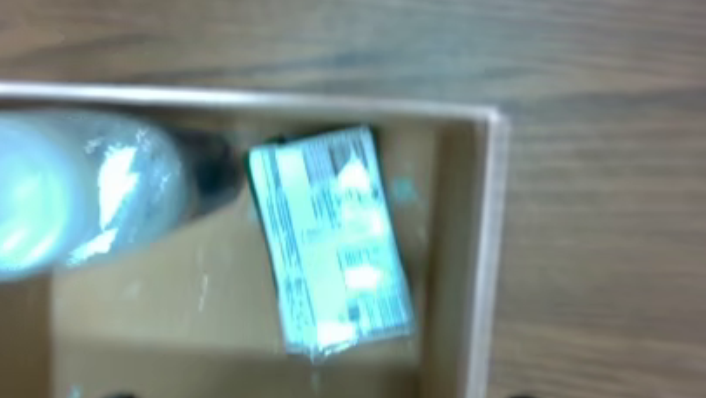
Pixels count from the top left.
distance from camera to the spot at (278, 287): 23.9 cm
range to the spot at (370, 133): 23.7 cm
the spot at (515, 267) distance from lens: 27.1 cm
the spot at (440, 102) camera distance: 26.4 cm
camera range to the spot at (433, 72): 26.3 cm
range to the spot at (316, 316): 23.9 cm
